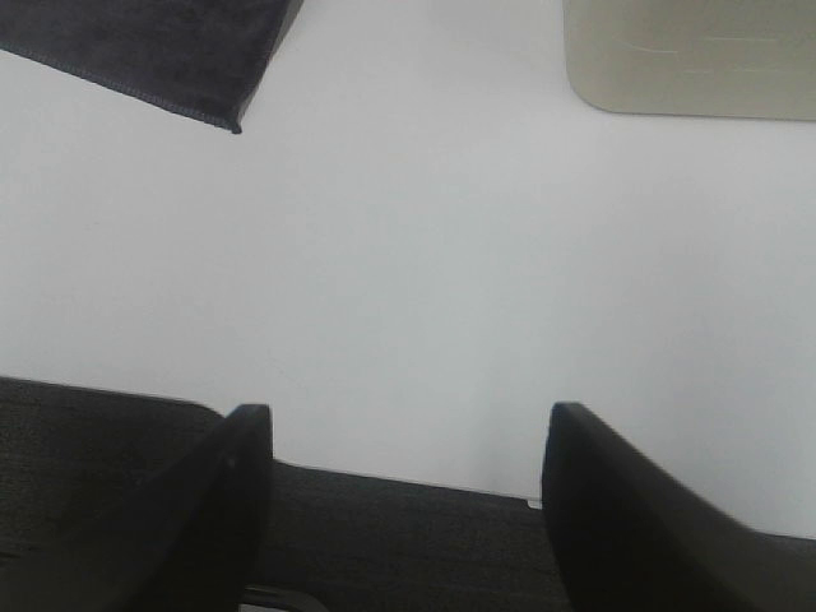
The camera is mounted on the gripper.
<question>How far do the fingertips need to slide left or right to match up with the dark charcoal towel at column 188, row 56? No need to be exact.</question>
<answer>Probably 13 centimeters to the left.</answer>
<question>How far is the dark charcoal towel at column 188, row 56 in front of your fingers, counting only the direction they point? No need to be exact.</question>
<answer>Roughly 32 centimeters ahead of the tips.</answer>
